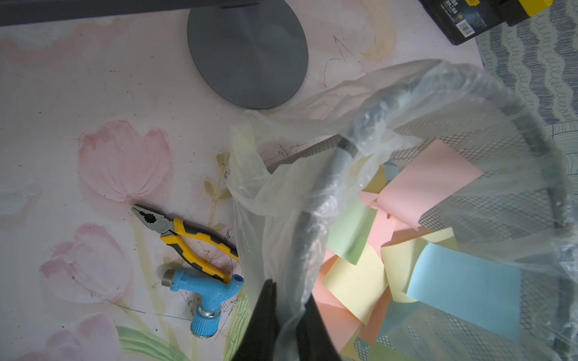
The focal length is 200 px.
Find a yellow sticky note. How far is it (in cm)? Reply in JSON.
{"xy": [356, 283], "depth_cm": 20.3}
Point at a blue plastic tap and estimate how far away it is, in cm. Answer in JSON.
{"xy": [215, 291], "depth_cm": 29.2}
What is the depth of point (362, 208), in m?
0.200
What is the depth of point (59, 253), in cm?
25.7
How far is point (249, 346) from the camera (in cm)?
6.0
